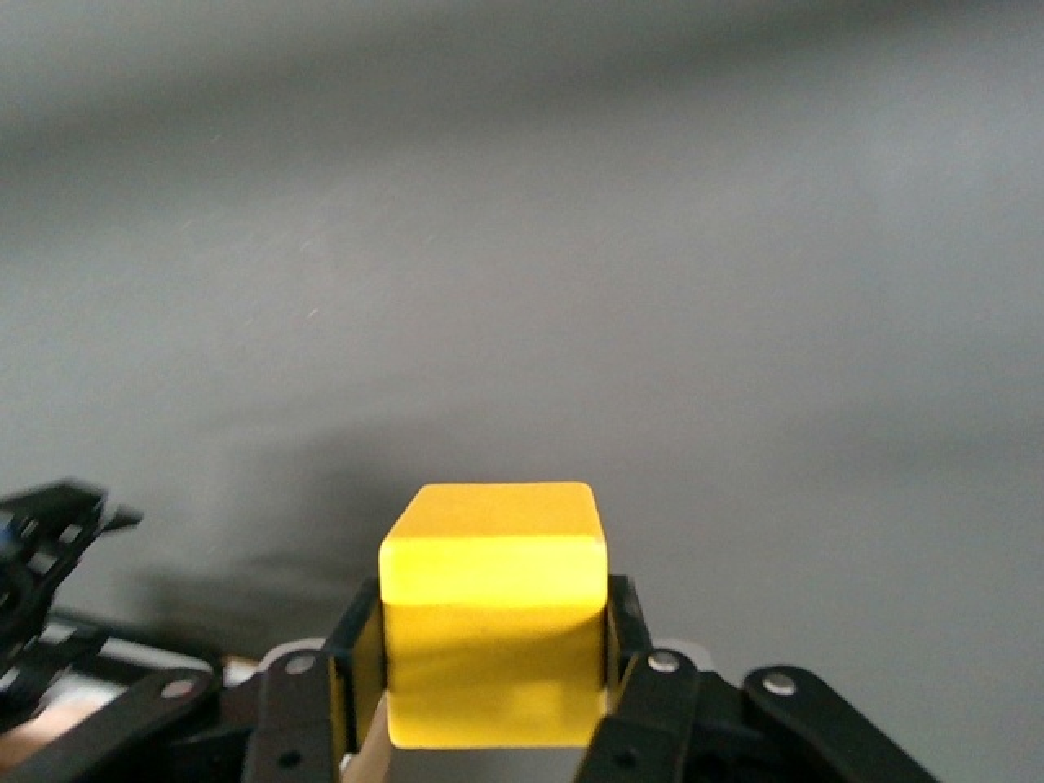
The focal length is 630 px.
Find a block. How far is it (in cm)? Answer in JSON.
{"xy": [495, 570], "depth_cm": 13.8}
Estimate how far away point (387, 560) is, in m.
0.140
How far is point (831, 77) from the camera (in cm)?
45.6
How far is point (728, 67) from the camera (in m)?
0.462
